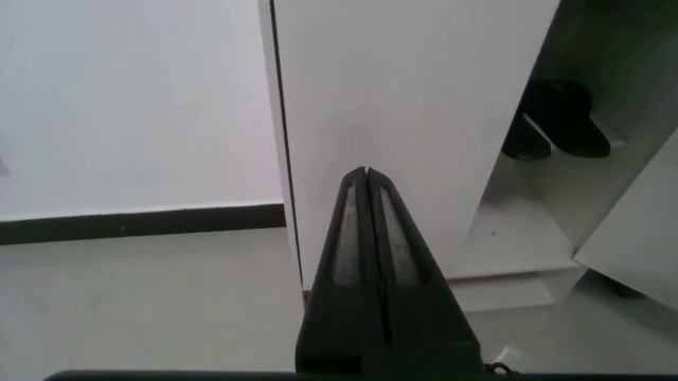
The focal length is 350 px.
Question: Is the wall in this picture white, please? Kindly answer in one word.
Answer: Yes

Question: Is the surface at (x=148, y=202) more than 50 in from where the picture was taken? (yes/no)
Answer: no

Question: Need depth of the surface at (x=467, y=213) from the camera.
Answer: Somewhere near 18.1 in.

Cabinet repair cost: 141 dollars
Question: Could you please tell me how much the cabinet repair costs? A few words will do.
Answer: 141 dollars

Question: which of the surface at (x=58, y=240) and the black slippers at (x=560, y=116) does the camera see from farther away
Answer: The surface at (x=58, y=240) sits farther back.

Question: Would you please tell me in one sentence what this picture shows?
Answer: A dark gripper points towards an open white cabinet with dark footwear on a shelf, beside a white wall and a pale, shiny floor.

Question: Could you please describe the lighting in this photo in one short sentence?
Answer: The lighting is fairly soft, with the cabinet's interior in shadow.

Question: How far away from the viewer does the surface at (x=195, y=66) sit?
Answer: Somewhere near 22.6 in.

